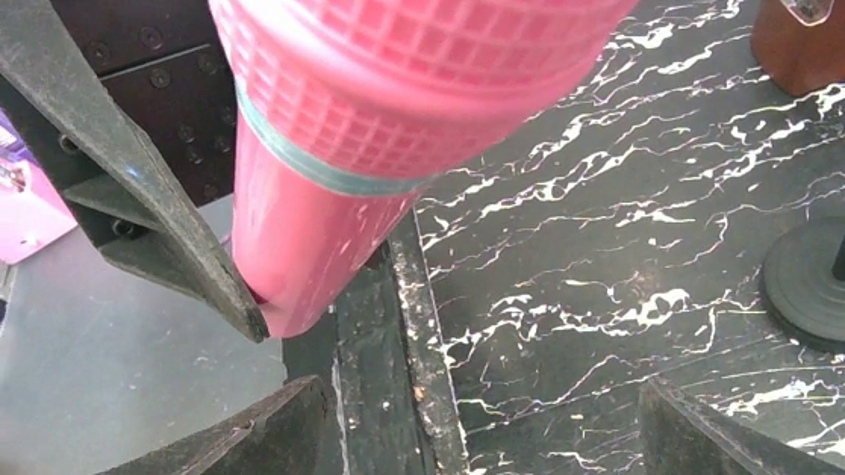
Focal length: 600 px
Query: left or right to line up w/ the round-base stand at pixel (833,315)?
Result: right
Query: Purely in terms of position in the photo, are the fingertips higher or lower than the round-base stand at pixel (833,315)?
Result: lower
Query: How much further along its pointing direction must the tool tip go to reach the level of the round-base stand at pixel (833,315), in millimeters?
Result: about 183 millimeters
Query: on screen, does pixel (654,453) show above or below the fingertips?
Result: below
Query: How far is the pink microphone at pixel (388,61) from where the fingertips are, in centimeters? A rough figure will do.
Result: about 11 centimeters
